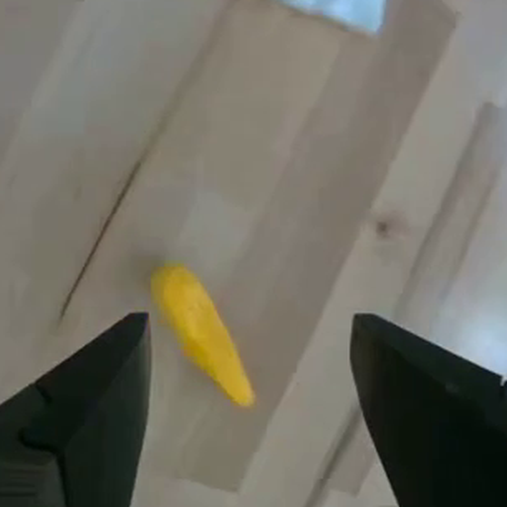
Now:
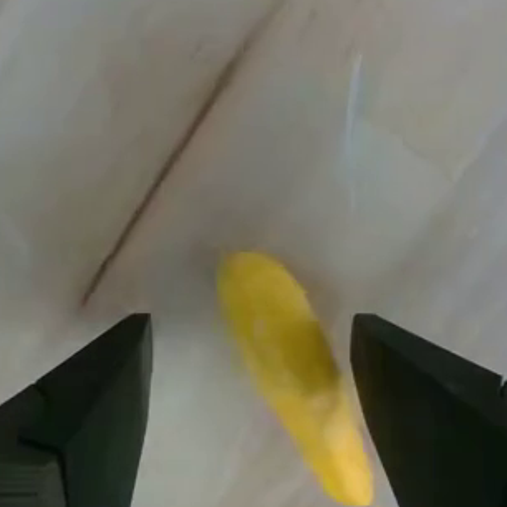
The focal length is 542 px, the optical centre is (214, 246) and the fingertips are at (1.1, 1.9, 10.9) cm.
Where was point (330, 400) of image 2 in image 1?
[223, 341]
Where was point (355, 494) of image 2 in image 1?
[246, 396]
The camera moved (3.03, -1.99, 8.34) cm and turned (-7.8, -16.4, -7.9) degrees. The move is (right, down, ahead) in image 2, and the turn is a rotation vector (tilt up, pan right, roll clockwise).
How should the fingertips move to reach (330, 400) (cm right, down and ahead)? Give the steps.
Same point in image 1: (223, 341)
Lens distortion: small
Without the rotation = (223, 341) rotated by (7.8, 16.4, 7.9) degrees = (373, 280)
Shift in y = 280 - 400 = -120 px
Pixels from centre = 280 - 246 = 34 px
Depth = (focal length * move down - pixels from centre * move ahead) / shift = (542 * (-1.99) - 34 * 8.34) / (-120) = (-1078.58 - 283.56) / (-120) = -1362.14 / (-120) = 11.4 cm
Right of the camera = (x - centre x) * depth / focal length = (330 - 214) * 11.4 / 542 = 2.4 cm
Down from the camera = (y - centre y) * depth / focal length = (400 - 246) * 11.4 / 542 = 3.2 cm
From the fingertips = (right, down, depth) - fingertips = (2.4, 3.2, 11.4) - (1.1, 1.9, 10.9) = (1.3, 1.3, 0.5) cm
Would closing now pinch that exact spot? maybe
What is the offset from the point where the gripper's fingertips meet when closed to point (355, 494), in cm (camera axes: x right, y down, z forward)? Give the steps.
Same point in image 1: (246, 396)
Lens distortion: small
Without the rotation = (246, 396) rotated by (7.8, 16.4, 7.9) degrees = (388, 339)
Shift in y = 339 - 494 = -155 px
Pixels from centre = 339 - 246 = 93 px
Depth = (focal length * move down - pixels from centre * move ahead) / shift = (542 * (-1.99) - 93 * 8.34) / (-155) = (-1078.58 - 775.62) / (-155) = -1854.2 / (-155) = 12.0 cm
Right of the camera = (x - centre x) * depth / focal length = (355 - 214) * 12.0 / 542 = 3.1 cm
Down from the camera = (y - centre y) * depth / focal length = (494 - 246) * 12.0 / 542 = 5.5 cm
From the fingertips = (right, down, depth) - fingertips = (3.1, 5.5, 12.0) - (1.1, 1.9, 10.9) = (2.0, 3.6, 1.1) cm
Would closing now pinch that exact spot? no
